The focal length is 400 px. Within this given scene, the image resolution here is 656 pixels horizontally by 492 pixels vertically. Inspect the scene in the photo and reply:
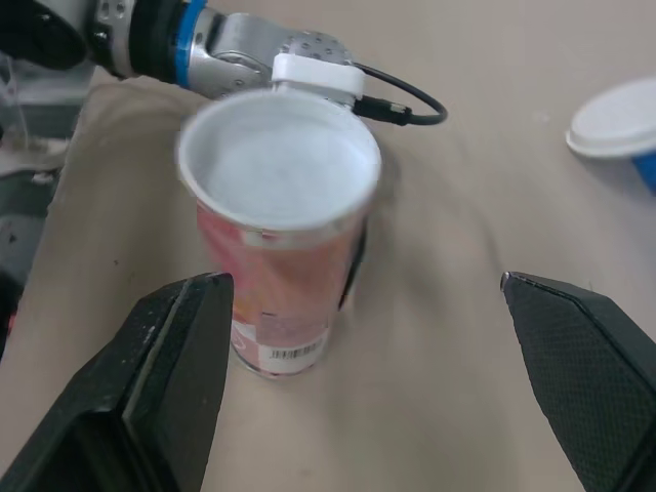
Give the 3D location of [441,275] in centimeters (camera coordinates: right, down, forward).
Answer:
(7.9, 2.1, 29.2)

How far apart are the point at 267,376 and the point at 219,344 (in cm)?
16.3

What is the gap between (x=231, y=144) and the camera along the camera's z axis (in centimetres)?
14.6

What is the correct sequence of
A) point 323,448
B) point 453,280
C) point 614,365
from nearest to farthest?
point 614,365 < point 323,448 < point 453,280

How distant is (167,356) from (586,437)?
0.073 m

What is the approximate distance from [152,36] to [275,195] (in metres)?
0.202

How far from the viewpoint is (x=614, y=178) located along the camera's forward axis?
1.247 ft

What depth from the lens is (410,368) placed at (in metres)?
0.249

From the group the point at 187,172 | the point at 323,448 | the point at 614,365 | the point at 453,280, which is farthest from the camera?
the point at 453,280

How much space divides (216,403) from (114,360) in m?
0.027

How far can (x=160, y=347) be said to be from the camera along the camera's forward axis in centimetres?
6.3

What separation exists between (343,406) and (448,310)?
9.7 cm

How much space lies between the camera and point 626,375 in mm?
61

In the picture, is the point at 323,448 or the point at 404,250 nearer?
the point at 323,448

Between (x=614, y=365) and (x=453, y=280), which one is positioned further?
(x=453, y=280)

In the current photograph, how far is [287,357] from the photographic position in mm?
209

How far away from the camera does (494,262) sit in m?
0.305

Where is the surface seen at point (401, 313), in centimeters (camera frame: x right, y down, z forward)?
(4.7, 4.5, 27.1)

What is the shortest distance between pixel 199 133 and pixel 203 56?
16.4 cm

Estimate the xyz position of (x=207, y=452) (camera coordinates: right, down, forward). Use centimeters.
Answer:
(-2.3, 3.8, 7.4)

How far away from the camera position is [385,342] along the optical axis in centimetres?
25.8

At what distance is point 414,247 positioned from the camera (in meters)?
0.303
